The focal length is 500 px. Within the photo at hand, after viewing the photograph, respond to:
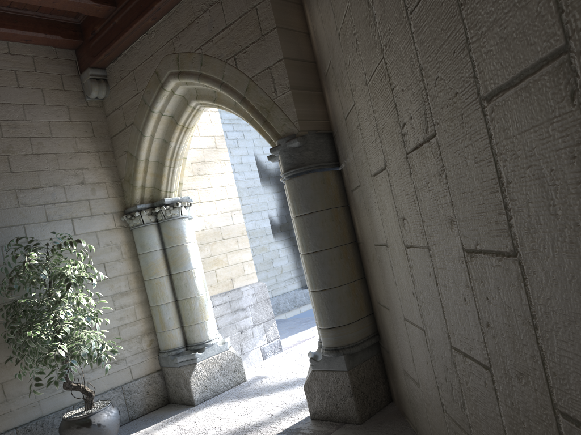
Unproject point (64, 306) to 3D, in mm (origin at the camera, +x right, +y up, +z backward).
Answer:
(-1649, -481, -3665)

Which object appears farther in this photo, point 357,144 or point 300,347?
point 300,347

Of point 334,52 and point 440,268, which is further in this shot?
point 334,52

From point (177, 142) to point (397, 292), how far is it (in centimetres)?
248

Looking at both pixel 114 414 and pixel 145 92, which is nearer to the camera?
pixel 114 414

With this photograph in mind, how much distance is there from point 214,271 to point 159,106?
1749 millimetres

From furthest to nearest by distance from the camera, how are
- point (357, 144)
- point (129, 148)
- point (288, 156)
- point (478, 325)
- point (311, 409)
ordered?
point (129, 148), point (311, 409), point (288, 156), point (357, 144), point (478, 325)

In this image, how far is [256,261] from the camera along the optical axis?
26.2 feet

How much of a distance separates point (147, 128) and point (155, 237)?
3.03 ft

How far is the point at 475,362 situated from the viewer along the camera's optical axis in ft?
4.96

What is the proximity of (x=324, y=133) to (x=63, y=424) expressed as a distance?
2.59 m

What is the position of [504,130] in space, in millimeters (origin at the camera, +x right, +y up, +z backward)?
(434, 225, -1022)

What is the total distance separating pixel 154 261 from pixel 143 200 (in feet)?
1.77

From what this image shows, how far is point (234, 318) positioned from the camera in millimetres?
5015

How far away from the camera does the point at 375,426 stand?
289 cm

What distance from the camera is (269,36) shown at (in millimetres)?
2993

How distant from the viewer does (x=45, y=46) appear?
162 inches

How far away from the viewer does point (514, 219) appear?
3.49ft

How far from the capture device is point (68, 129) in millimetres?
4155

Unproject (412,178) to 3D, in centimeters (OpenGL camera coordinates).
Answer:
(41, 21, -171)

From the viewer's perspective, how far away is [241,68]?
10.5 feet

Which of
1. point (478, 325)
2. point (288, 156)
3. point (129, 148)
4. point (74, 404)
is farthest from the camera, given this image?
point (129, 148)

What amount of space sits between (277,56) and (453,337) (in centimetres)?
202
